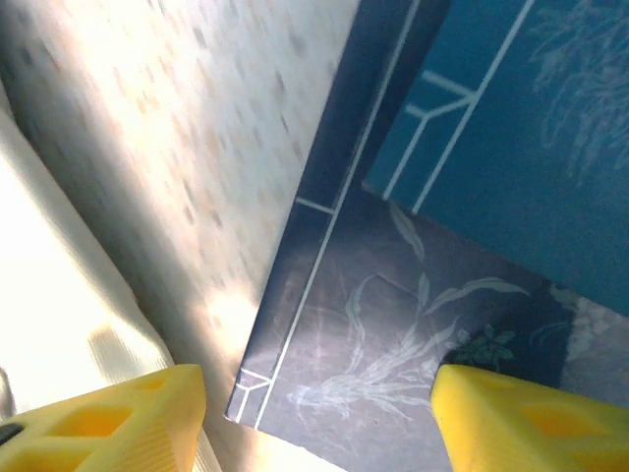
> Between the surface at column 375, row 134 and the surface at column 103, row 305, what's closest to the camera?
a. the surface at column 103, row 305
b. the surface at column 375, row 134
b. the surface at column 375, row 134
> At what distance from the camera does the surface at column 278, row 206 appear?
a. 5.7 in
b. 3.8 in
b. 3.8 in
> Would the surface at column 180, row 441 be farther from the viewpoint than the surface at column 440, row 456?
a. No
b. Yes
a. No
